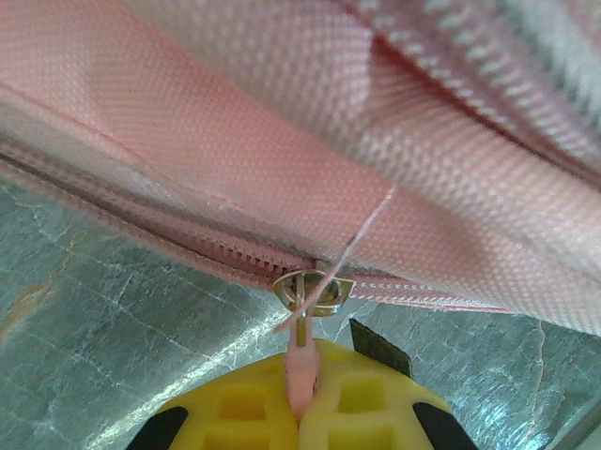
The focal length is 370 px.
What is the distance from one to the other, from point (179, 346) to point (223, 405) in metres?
0.05

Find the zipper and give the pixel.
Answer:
(187, 248)

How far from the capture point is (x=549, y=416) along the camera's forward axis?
180mm

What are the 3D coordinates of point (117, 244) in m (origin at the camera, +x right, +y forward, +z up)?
(-0.052, 0.107, -0.005)

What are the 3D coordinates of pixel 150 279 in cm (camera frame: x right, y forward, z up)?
(-4.4, 11.2, -1.6)

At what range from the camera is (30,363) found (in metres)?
0.10

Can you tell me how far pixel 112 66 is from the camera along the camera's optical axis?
6.0 centimetres

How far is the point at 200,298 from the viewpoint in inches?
4.62

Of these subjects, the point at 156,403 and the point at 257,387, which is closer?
the point at 257,387

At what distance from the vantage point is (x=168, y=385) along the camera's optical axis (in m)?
0.12

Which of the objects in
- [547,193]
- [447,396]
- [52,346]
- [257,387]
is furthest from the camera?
[447,396]

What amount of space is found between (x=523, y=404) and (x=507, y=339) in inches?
1.43

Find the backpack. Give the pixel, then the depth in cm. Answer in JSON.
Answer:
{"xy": [281, 141], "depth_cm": 5.9}

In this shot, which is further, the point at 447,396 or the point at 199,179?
the point at 447,396

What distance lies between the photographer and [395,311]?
0.468ft

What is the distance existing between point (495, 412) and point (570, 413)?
0.167ft

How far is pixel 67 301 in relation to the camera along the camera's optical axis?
10.5 centimetres

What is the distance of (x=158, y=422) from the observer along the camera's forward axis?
0.06 metres

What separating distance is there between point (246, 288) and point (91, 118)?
0.235 ft
